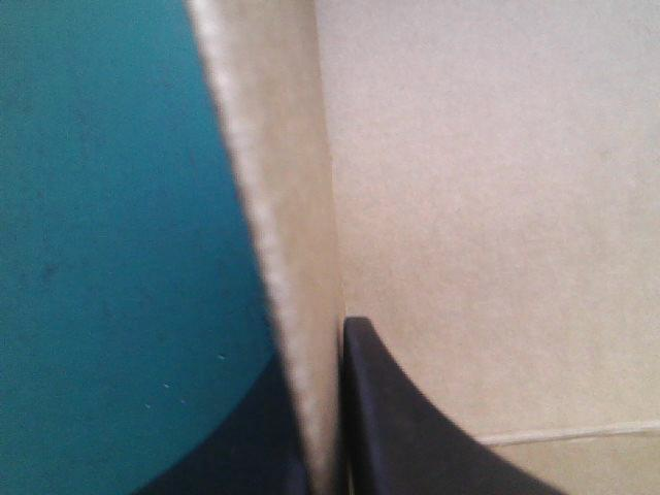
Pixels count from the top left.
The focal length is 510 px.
point 411,161 depth value ... 0.220 m
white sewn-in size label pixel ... white sewn-in size label not visible
teal-green cover position in the image ... 104,206
